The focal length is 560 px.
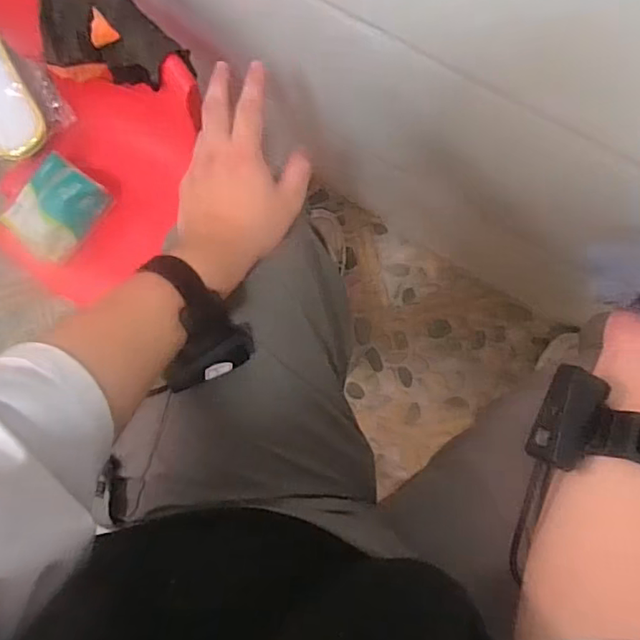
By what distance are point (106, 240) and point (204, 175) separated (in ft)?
1.172

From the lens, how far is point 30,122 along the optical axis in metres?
0.717

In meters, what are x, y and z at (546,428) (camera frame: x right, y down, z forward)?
(0.160, 0.076, 0.408)

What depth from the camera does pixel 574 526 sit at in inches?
15.38

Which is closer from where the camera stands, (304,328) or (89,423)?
(89,423)

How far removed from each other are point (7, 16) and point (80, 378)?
1.630 ft

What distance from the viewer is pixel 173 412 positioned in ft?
1.545

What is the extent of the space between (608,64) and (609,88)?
24 mm

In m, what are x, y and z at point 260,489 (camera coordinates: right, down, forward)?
(-0.052, 0.144, 0.483)

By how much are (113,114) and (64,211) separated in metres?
0.153

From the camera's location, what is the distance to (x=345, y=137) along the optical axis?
2.278 feet

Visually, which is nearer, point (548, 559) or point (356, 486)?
point (548, 559)

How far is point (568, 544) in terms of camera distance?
0.389 m

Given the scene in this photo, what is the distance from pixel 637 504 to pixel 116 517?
0.400 m

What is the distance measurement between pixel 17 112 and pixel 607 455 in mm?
766

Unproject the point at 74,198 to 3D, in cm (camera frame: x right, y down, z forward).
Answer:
(-31.1, -15.4, 68.1)

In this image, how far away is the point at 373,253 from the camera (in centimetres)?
99.5

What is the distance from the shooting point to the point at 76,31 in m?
0.524

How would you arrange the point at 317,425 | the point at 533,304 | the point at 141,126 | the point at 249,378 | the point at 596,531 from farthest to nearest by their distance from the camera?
1. the point at 533,304
2. the point at 141,126
3. the point at 317,425
4. the point at 249,378
5. the point at 596,531

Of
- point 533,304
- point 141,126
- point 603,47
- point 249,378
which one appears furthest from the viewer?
point 533,304

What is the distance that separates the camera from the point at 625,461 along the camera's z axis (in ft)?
1.294

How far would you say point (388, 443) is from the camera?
3.220ft

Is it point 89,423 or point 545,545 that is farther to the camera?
point 545,545
